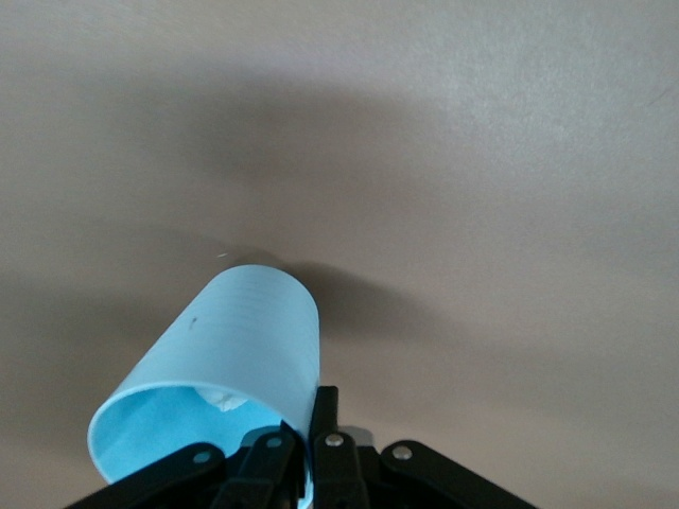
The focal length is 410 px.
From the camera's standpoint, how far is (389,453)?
4.31 inches

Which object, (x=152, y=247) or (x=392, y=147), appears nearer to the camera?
(x=392, y=147)

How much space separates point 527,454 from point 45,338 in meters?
0.29

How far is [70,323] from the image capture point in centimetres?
23.8

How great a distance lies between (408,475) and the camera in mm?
100

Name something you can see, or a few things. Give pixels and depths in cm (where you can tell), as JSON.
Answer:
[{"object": "cup", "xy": [228, 366], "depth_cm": 12.2}, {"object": "brown table", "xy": [477, 159], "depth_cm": 18.2}, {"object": "white scrap", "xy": [222, 400]}]

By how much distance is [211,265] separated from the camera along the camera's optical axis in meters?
0.21

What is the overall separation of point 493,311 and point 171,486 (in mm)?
163

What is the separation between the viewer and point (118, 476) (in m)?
0.13

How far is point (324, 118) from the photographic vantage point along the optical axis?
18.2cm

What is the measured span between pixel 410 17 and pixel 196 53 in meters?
0.09

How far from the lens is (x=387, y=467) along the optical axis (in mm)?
105

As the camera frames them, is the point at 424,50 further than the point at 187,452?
Yes

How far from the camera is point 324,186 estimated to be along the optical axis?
0.633 ft

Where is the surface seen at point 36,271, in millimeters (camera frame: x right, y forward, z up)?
(-171, 227, -9)

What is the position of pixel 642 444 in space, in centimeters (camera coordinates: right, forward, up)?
(16.7, 22.6, -10.5)

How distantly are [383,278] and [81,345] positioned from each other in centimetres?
18.5

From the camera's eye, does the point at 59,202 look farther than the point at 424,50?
Yes
